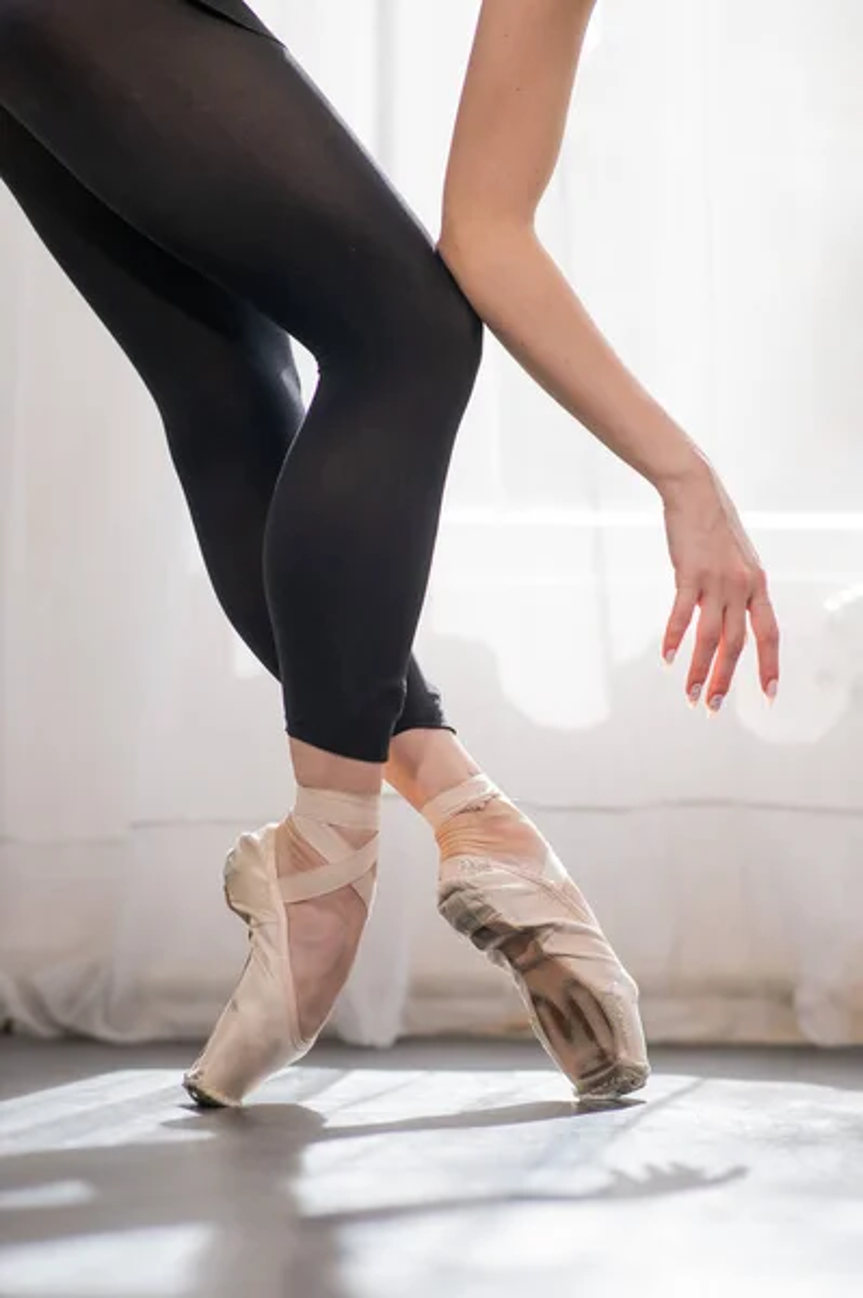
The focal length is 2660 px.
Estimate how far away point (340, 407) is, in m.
1.83
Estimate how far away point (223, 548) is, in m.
1.97
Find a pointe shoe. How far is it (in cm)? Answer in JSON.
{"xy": [539, 944], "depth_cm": 191.2}
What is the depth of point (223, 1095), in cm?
191.4
